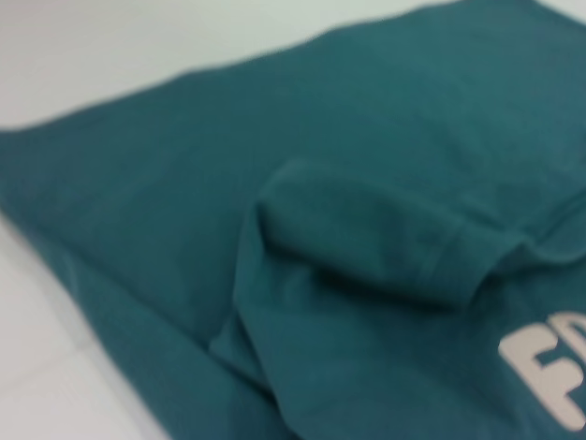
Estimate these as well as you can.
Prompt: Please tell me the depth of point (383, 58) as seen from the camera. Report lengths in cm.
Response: About 50.0 centimetres.

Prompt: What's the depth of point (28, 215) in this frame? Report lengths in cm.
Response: About 36.5 centimetres.

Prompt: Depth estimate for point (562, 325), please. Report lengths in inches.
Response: About 11.3 inches.

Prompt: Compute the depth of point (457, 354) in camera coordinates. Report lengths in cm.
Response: About 27.8 centimetres.

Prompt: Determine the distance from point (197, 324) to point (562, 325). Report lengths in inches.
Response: About 7.2 inches.

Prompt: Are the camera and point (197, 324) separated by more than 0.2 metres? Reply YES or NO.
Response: YES.

